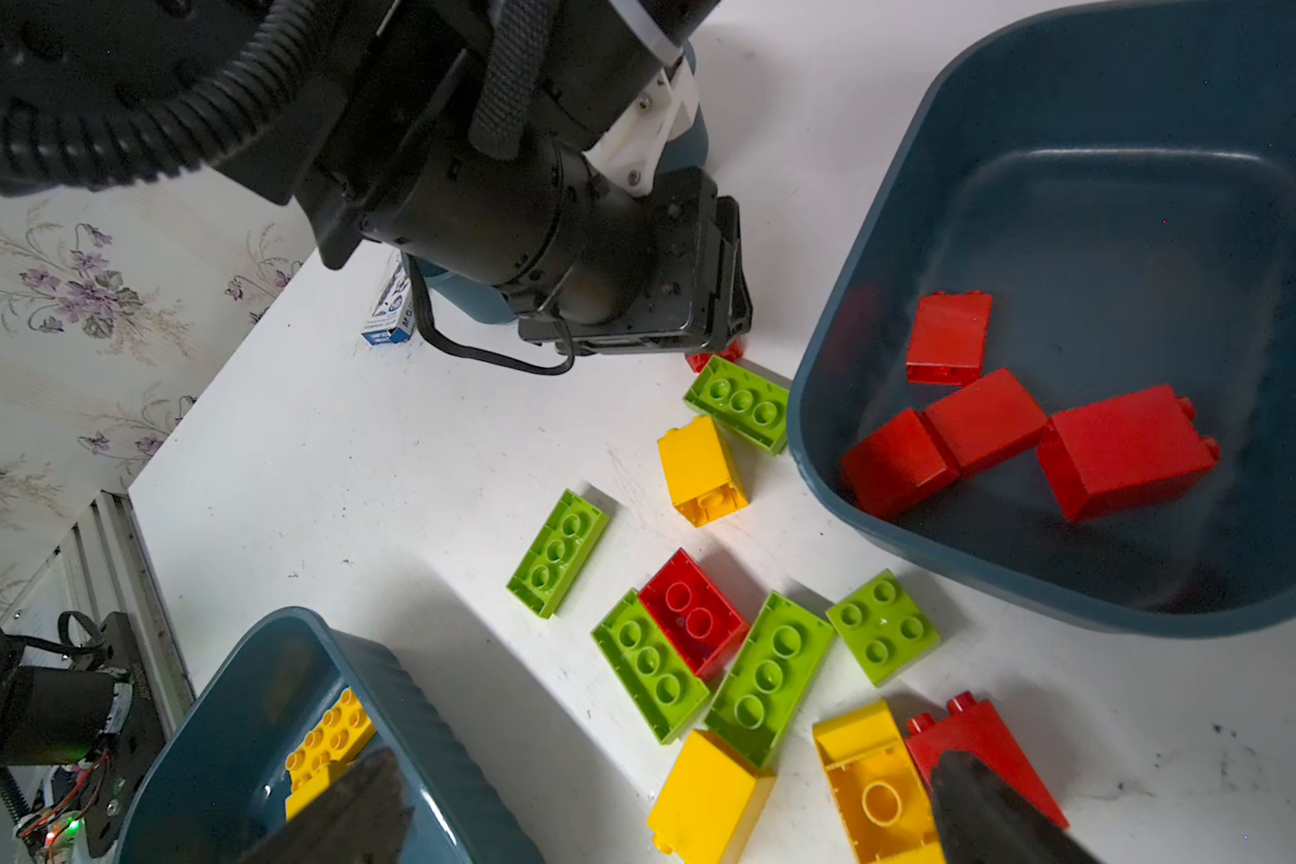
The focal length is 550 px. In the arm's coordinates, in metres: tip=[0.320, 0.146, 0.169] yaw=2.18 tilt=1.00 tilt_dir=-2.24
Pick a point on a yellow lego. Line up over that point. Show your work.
Yellow lego: at (880, 814)
Going straight down, the gripper lands at: (815, 768)
Offset right in the picture ≈ 0.025 m
Offset up in the picture ≈ -0.014 m
Picture right, in the arm's axes = (cos(yaw), sin(yaw)) = (cos(2.18), sin(2.18)) = (-0.572, 0.820)
Picture up, in the arm's axes = (-sin(yaw), cos(yaw)) = (-0.820, -0.572)
Move = offset right × picture right + offset up × picture up = 0.025 × (-0.572, 0.820) + (-0.014) × (-0.820, -0.572) = (-0.003, 0.029) m
Goal = tip + move = (0.320, 0.146) + (-0.003, 0.029) = (0.317, 0.175) m
Length of the move = √((-0.003)² + 0.029²) = 0.029 m
Lined up already (within 0.02 m)? 0.029 ≥ 0.02, so no
